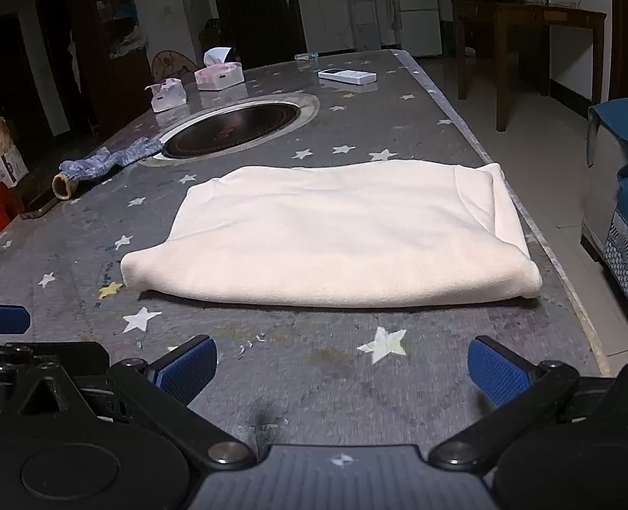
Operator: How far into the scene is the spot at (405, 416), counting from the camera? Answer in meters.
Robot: Approximately 0.170 m.
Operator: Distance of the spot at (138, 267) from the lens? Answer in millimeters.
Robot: Approximately 257 mm.
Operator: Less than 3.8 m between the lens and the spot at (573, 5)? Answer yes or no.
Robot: Yes.
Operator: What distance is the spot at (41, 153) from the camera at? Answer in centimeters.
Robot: Approximately 391.3 cm.
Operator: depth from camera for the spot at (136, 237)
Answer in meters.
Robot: Approximately 0.357 m.
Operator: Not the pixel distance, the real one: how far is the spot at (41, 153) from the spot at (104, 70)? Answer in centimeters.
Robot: Approximately 163.6 cm.
